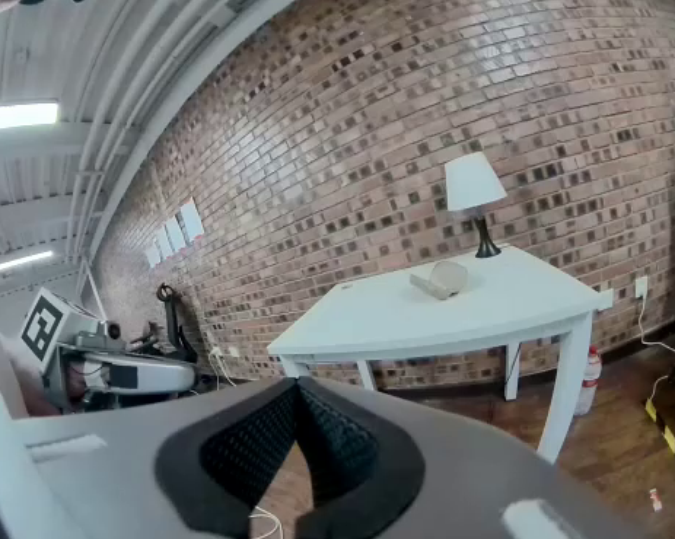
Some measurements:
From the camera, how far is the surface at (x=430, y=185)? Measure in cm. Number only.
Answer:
89.1
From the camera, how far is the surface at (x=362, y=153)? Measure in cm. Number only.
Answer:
94.9
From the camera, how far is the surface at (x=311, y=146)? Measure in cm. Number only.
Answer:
101.4
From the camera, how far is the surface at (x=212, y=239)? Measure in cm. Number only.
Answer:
141.2
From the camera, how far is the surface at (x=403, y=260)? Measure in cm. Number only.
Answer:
101.1
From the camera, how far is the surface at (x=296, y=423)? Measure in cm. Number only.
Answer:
9.1
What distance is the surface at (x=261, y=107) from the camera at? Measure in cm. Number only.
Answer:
103.9
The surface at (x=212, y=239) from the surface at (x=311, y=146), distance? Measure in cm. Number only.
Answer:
96.2
